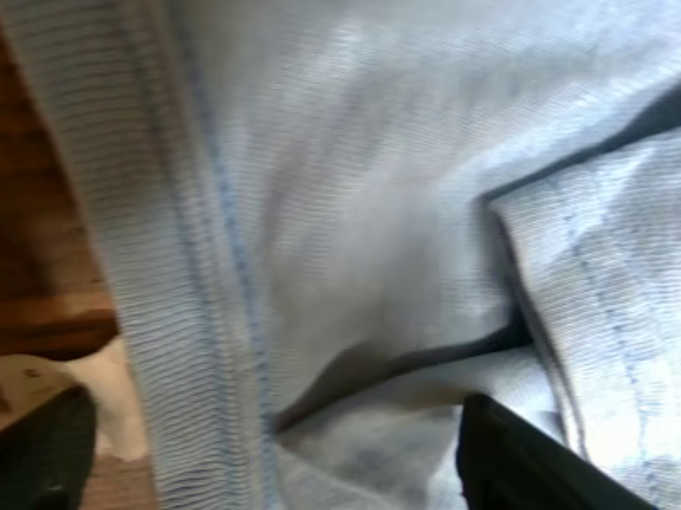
**Question:** To get the tool pointing straight at the cloth @ (316, 81), which way do I go and by how much in millimeters? Just the number. Count right and down as positive.
**Answer:** [6, -57]

